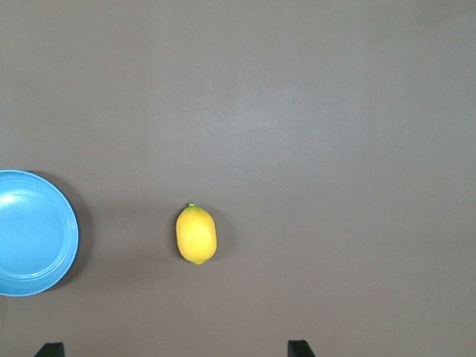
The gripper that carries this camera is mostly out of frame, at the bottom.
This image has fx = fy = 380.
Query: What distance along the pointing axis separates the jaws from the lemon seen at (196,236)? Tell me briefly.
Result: About 38 centimeters, forward only.
